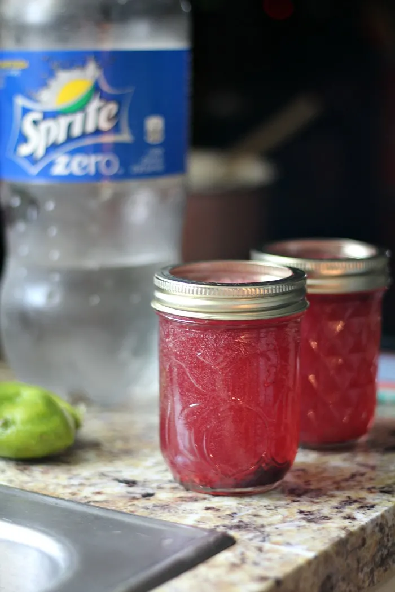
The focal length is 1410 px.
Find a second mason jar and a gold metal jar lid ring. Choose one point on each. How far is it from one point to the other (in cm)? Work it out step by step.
Second mason jar: at (229, 373), depth ≈ 66.1 cm
Gold metal jar lid ring: at (230, 290), depth ≈ 65.0 cm
Gap across the image ≈ 3.9 cm
Depth gap = 66.1 - 65.0 = 1.1 cm
Total distance = sqrt(gap across the image^2 + depth gap^2) = sqrt(3.9^2 + 1.1^2) = 4.1 cm
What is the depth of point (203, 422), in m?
0.667
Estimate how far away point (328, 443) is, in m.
0.747
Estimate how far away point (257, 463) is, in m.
0.670
